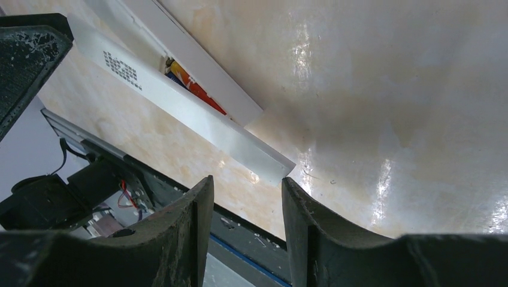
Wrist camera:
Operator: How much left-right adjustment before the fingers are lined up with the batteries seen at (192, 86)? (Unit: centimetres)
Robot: left by 3.1
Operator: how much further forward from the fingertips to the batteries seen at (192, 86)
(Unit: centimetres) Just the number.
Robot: 3.9
